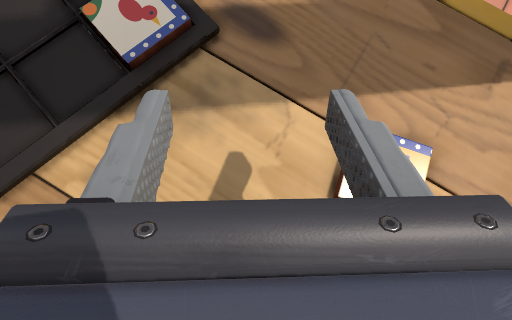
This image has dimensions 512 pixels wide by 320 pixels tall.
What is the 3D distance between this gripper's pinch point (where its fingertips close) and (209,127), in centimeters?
9.3

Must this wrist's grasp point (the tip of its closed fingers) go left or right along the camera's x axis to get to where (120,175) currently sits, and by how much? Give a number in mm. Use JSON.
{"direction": "left", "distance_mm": 37}

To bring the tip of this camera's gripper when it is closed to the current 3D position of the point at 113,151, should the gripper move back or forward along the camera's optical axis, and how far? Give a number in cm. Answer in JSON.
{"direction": "back", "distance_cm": 4.7}

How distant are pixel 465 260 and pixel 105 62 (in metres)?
0.252

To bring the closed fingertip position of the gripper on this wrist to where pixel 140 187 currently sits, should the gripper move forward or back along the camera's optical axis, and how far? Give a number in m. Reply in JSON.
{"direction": "back", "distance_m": 0.058}

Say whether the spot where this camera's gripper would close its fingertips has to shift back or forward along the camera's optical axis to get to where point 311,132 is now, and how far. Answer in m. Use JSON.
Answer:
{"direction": "forward", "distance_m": 0.092}

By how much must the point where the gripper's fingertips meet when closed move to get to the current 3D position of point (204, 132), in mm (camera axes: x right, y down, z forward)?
(-34, 4, 87)

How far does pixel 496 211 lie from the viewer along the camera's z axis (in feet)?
0.255

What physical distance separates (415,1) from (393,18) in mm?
25

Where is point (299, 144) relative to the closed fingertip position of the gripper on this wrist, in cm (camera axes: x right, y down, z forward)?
(3.4, 1.2, 8.9)

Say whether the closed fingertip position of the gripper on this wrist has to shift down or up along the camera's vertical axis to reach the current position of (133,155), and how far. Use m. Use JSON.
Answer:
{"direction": "down", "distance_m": 0.022}

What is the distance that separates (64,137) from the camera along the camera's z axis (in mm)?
234

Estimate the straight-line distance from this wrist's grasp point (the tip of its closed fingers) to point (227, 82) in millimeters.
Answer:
103

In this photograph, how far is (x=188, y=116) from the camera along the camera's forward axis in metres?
0.251

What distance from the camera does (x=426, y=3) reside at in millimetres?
284

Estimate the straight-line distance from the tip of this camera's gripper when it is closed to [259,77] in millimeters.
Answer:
106

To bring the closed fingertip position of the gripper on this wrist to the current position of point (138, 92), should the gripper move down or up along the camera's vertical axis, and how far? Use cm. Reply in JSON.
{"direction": "up", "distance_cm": 2.4}

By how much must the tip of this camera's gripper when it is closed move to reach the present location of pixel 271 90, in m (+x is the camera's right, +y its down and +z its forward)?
(0.014, -0.028, 0.097)

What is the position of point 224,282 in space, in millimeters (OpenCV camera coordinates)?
(-6, 21, 62)

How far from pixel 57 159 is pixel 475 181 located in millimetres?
293
